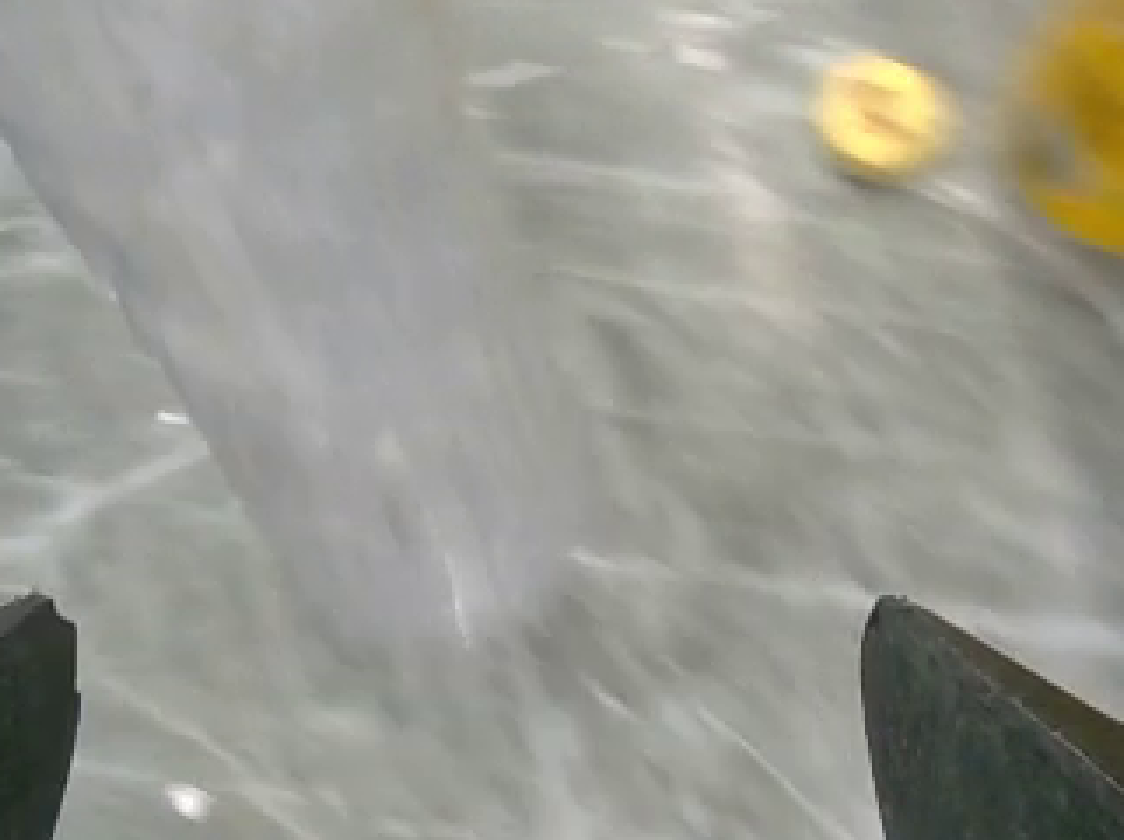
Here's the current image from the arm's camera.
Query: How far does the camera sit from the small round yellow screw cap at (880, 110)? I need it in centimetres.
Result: 35.8 centimetres
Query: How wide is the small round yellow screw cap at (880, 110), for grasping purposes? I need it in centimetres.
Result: 3.4 centimetres
